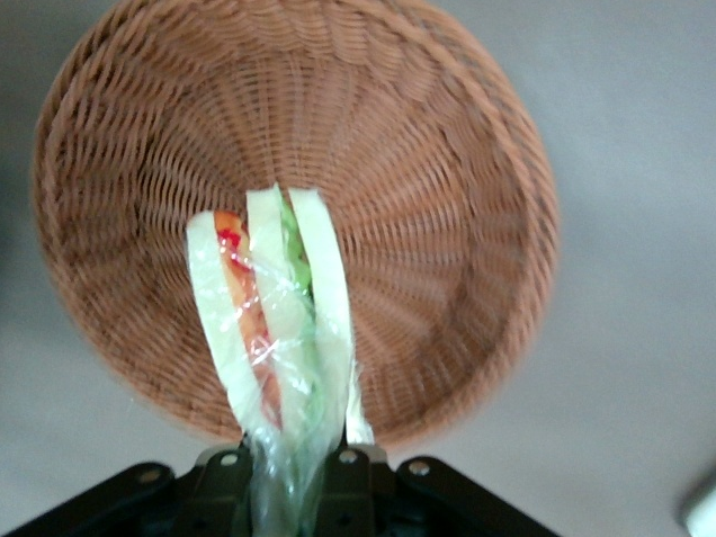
point x=530, y=465 observed depth - 36cm.
point x=418, y=473 depth - 11cm.
d_depth(point x=578, y=310, the sandwich seen at x=273, y=327) - 16cm.
point x=640, y=240 depth - 28cm.
point x=48, y=360 camera range - 36cm.
range to point x=618, y=224 - 27cm.
